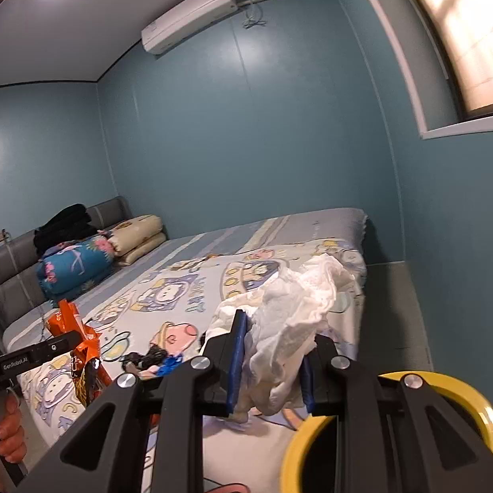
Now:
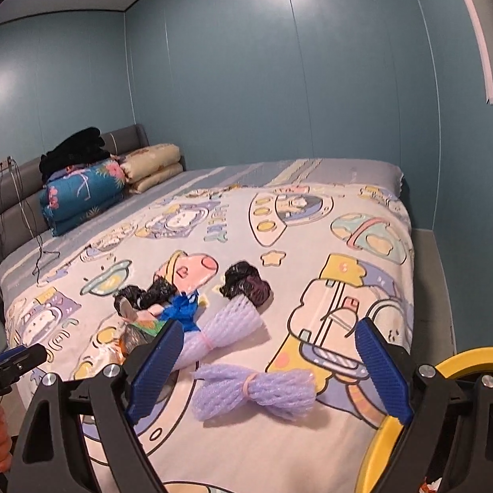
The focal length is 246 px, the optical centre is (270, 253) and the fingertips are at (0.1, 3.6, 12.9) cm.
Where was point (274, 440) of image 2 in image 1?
[233, 444]
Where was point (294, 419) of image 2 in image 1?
[245, 430]
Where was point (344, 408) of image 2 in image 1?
[280, 423]
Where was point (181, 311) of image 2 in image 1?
[171, 368]
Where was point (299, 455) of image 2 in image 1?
[249, 454]
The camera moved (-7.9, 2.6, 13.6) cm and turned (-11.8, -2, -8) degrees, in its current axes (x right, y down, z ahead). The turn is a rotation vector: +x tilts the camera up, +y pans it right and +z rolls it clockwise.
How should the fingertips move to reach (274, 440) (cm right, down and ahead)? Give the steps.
In image 1: (233, 444)
Lens distortion: too large to triangulate
Estimated depth: about 17.9 cm
Right of the camera: about 0.3 cm
Down from the camera: about 17.4 cm
Offset = (right, down, depth) - fingertips = (0.3, 17.4, 17.9) - (0.1, 3.6, 12.9) = (0.2, 13.8, 5.0) cm
Would closing now pinch that exact spot? no
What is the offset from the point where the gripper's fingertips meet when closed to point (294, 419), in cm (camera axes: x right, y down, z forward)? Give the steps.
In image 1: (245, 430)
Lens distortion: too large to triangulate
Estimated depth: about 18.9 cm
Right of the camera: about 2.2 cm
Down from the camera: about 15.4 cm
Offset = (right, down, depth) - fingertips = (2.2, 15.4, 18.9) - (0.1, 3.6, 12.9) = (2.1, 11.8, 6.0) cm
Would closing now pinch that exact spot? no
